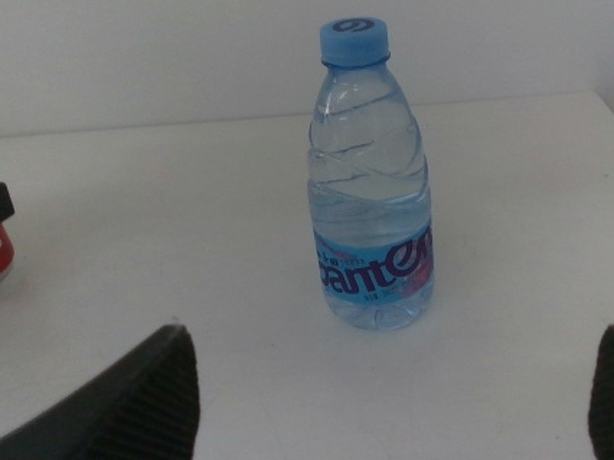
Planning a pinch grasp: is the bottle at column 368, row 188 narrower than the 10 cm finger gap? Yep.
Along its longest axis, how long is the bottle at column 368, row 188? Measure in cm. 16.6 cm.
